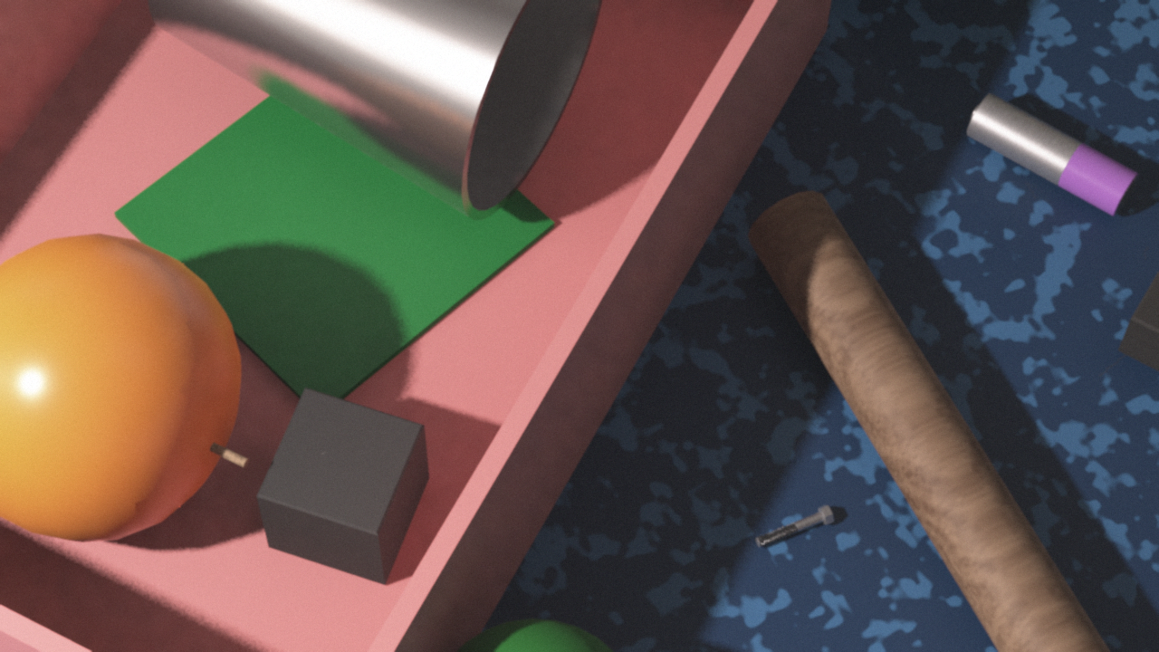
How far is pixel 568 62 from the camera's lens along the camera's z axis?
29.94 inches

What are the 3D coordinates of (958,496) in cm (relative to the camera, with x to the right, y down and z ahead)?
(10.1, 4.5, 68.6)

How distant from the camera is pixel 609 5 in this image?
78.8 centimetres

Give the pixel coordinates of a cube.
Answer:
(344, 485)

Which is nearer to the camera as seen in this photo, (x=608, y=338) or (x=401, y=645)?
(x=401, y=645)

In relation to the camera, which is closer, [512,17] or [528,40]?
[512,17]

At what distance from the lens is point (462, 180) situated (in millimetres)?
698

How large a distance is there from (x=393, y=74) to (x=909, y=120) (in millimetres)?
169

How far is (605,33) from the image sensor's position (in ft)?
2.569

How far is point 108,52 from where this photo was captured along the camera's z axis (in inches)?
30.63

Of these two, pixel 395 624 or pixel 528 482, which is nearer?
pixel 395 624

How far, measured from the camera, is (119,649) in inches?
27.00

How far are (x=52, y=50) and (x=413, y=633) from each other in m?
0.237

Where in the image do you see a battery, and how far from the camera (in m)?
[1052, 154], 0.752 m

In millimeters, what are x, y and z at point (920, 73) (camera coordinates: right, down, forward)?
(103, -76, 781)

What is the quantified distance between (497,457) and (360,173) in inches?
5.89

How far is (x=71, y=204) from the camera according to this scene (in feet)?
2.468

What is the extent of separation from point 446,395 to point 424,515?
3.7cm

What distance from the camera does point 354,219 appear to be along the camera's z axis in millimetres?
747
